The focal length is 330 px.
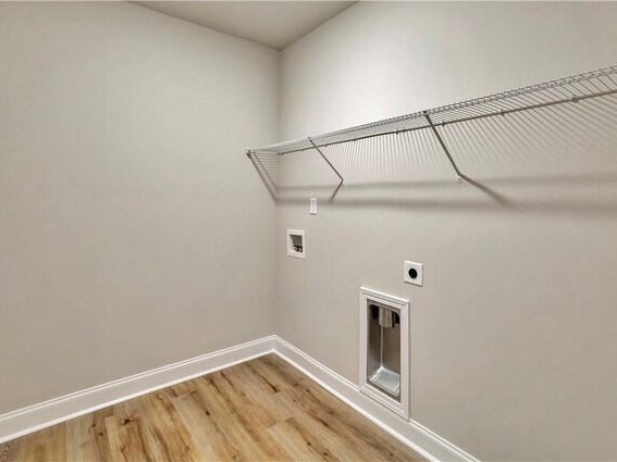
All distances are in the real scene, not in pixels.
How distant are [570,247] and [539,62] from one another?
0.70 metres

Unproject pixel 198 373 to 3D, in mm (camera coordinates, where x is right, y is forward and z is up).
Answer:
(-798, 2431, -1040)

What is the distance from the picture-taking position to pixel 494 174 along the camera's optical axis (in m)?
1.34

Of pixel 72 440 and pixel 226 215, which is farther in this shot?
pixel 226 215

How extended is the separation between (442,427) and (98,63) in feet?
8.95

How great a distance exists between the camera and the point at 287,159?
258cm

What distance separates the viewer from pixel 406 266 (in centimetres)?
171

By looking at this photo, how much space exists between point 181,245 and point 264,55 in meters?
1.59

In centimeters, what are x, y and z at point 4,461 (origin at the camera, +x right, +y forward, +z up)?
(-149, 167, -113)

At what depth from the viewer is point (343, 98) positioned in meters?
2.06

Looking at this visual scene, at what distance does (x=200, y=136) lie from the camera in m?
2.35

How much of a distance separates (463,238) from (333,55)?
144 cm

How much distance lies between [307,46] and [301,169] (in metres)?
0.87

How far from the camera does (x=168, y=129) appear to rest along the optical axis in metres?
2.22

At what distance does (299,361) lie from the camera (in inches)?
99.4

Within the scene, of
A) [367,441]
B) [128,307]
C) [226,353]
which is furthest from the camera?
[226,353]

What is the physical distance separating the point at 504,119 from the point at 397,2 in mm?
907

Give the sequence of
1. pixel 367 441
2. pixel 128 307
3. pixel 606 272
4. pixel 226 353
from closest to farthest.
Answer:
pixel 606 272
pixel 367 441
pixel 128 307
pixel 226 353

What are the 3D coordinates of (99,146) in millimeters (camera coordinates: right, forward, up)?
(-1236, 1998, 504)

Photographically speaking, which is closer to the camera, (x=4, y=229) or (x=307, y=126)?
(x=4, y=229)

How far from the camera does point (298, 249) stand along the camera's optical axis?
2.55 metres

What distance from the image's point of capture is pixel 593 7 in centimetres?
107

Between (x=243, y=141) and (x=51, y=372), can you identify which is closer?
(x=51, y=372)
